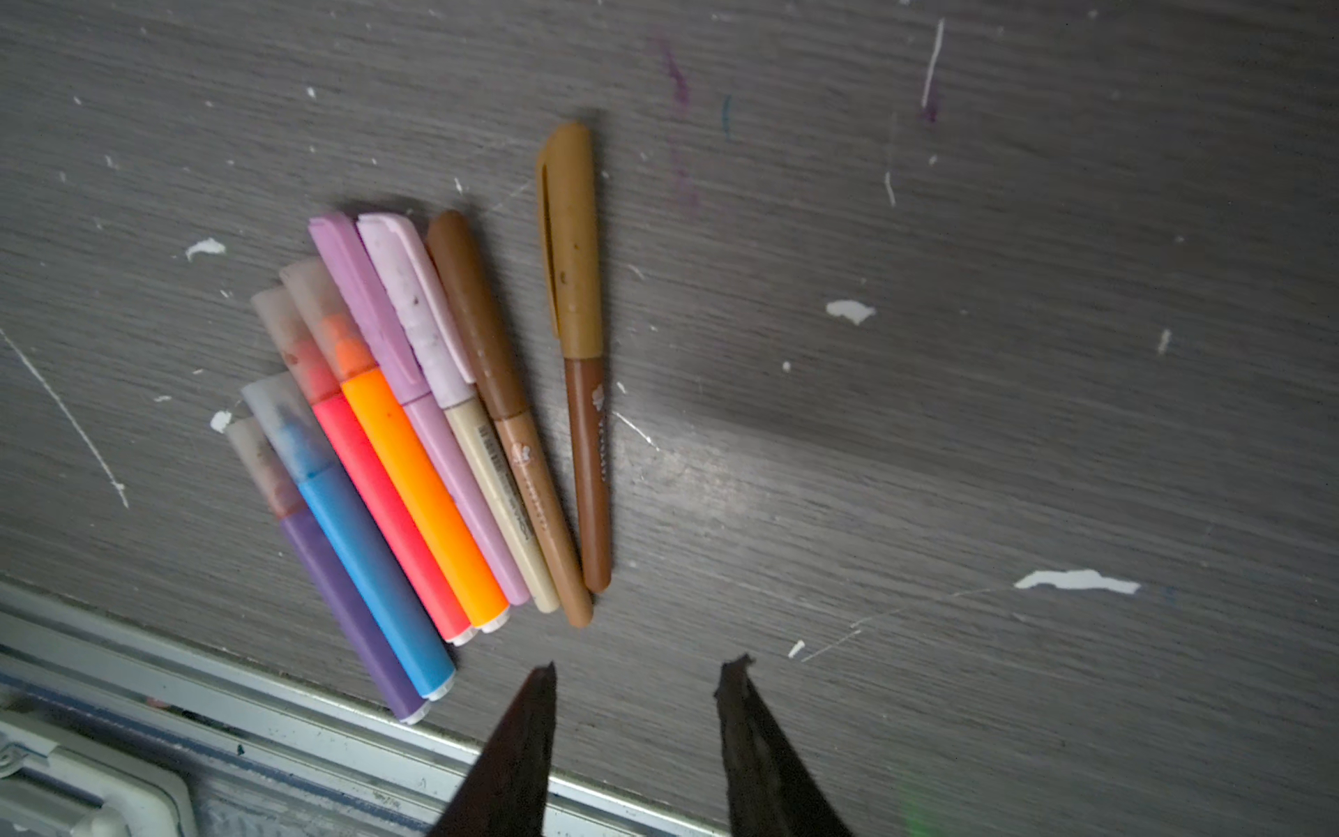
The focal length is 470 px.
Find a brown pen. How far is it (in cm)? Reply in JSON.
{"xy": [453, 248], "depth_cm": 13.6}
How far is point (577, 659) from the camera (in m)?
0.191
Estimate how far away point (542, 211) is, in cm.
13.4
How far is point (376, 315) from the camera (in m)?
0.143
